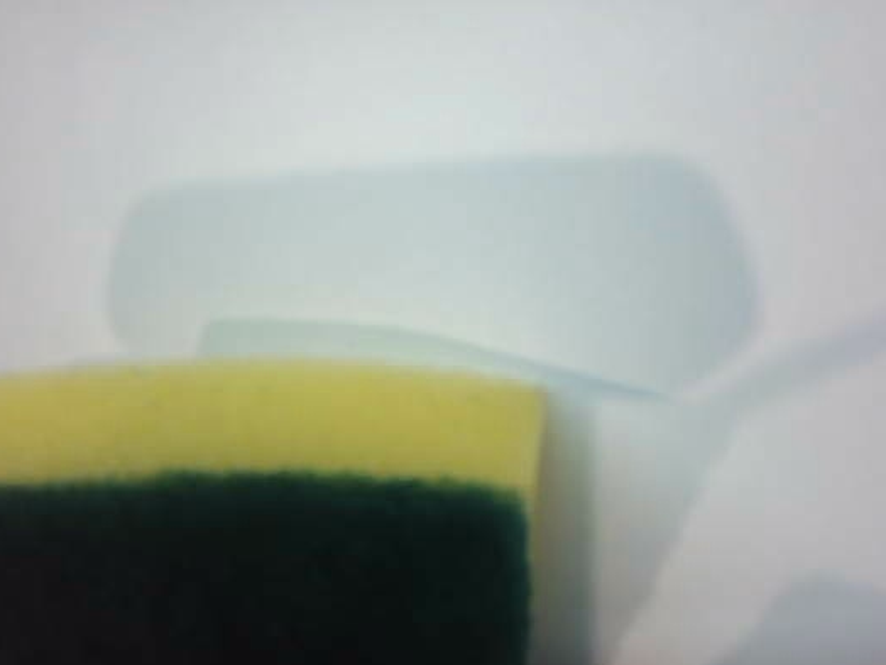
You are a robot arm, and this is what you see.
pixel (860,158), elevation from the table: 0.0 centimetres
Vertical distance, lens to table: 8.9 centimetres
